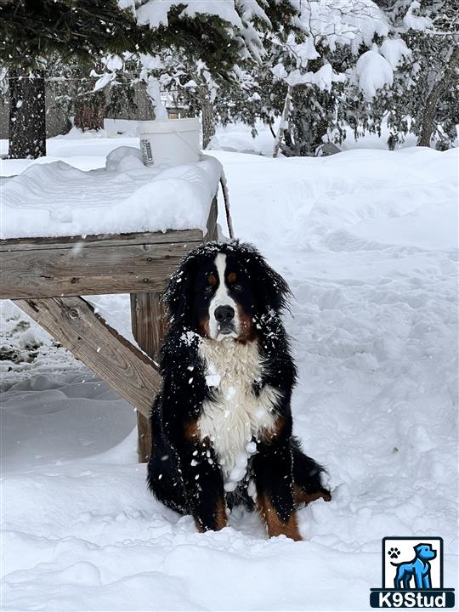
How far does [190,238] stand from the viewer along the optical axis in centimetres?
388

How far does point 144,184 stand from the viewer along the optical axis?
4.13m

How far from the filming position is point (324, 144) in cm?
1653

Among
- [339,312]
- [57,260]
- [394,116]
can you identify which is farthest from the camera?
[394,116]

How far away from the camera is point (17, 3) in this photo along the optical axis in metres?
4.77

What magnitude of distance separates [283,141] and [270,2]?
12702mm

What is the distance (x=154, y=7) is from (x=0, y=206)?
1287mm

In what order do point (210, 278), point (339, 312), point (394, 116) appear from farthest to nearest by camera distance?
point (394, 116)
point (339, 312)
point (210, 278)

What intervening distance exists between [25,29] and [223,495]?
11.1 ft

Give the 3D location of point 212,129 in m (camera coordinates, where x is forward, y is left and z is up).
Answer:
(17.08, 0.38, 3.87)

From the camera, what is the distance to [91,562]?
296 cm

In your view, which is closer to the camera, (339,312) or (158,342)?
(158,342)

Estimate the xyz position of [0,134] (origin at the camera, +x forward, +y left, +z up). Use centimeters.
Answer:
(2259, 665, 497)

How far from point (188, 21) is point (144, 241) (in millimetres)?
1396

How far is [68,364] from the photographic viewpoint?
22.0 ft

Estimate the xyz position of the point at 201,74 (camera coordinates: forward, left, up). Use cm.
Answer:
(1412, 50, 420)

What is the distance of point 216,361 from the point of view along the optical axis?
3195mm

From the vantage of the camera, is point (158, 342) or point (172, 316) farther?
point (158, 342)

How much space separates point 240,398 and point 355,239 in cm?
667

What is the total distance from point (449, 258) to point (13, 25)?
16.9 feet

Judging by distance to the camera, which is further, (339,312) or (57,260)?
(339,312)

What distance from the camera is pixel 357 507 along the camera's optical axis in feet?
11.2

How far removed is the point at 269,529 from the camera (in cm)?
324
